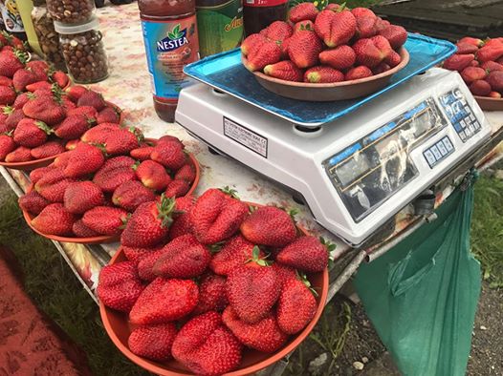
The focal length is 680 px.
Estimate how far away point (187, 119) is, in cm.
89.6
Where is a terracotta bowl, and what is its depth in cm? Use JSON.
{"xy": [330, 88], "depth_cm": 78.2}
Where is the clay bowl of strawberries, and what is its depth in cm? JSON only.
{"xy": [105, 184], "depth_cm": 78.2}
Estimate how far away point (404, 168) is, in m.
0.802
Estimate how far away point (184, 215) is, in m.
0.712
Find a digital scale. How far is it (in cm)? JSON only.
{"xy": [348, 148], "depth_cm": 77.3}
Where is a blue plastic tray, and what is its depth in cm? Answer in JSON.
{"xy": [300, 110], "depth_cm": 79.6}
